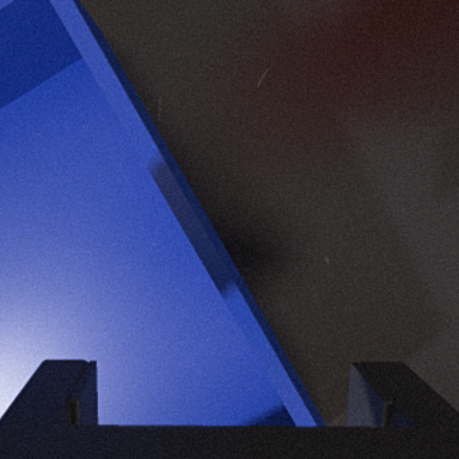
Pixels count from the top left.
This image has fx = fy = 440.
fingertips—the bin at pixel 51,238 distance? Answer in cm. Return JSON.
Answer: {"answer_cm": 10.9}
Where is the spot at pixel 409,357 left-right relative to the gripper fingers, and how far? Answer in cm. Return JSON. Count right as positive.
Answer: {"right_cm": 9.1}
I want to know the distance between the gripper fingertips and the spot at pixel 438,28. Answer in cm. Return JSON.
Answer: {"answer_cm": 16.8}
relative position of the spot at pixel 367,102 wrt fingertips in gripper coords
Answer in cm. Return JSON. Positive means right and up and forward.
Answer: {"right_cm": 6.5, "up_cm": 8.8, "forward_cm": 7.8}
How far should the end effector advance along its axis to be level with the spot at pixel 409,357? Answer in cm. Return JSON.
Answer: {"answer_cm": 7.8}
